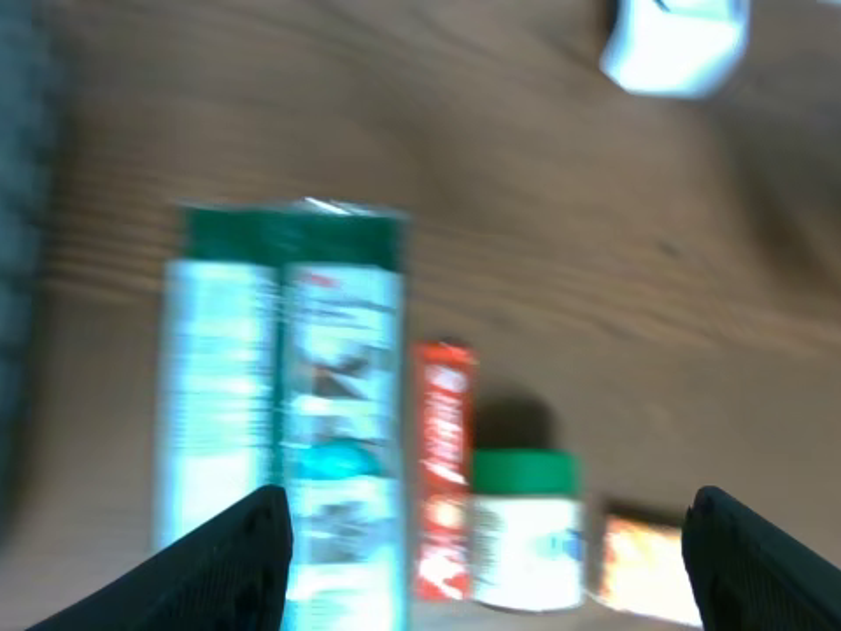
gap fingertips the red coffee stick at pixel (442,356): 0.281 m
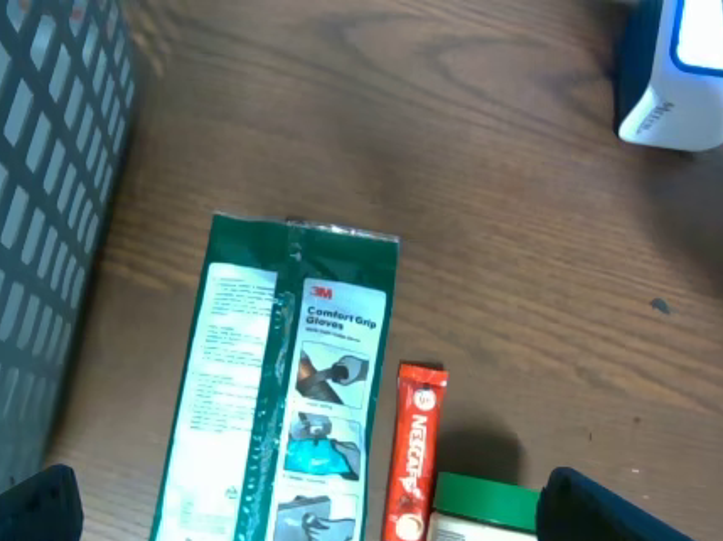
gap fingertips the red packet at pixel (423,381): 0.297 m
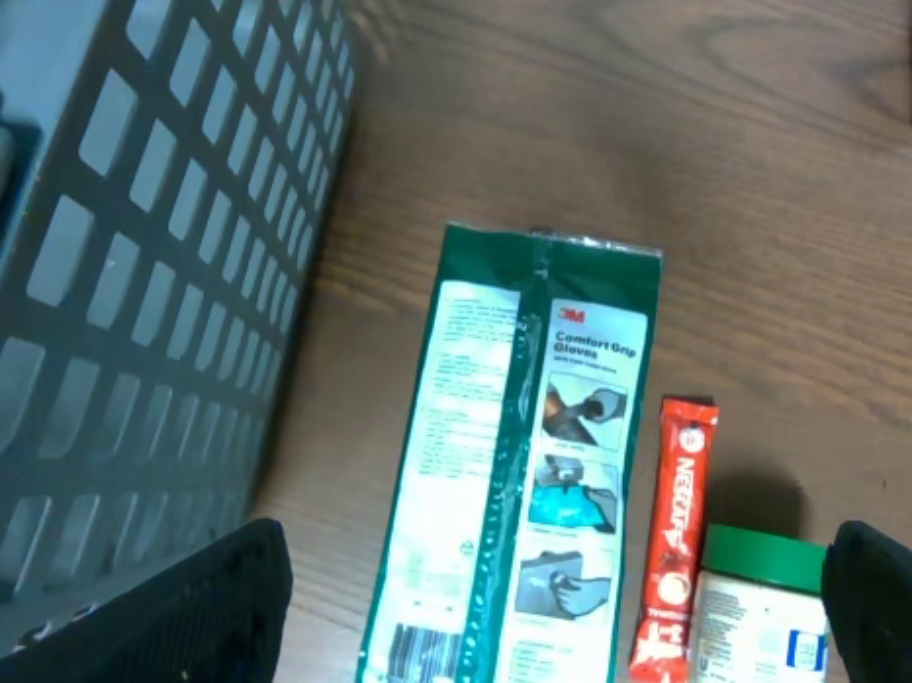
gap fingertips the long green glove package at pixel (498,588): 0.270 m
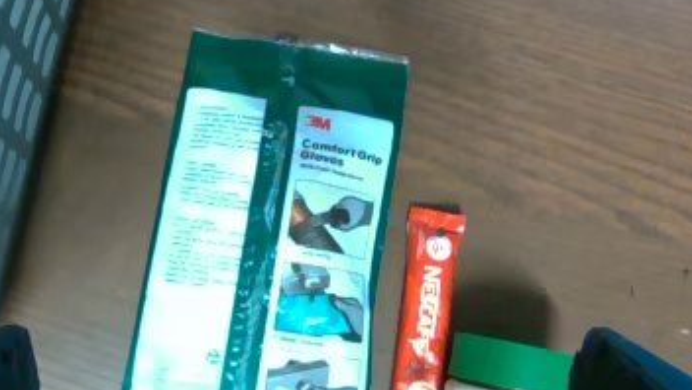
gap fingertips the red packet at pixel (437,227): 0.296 m
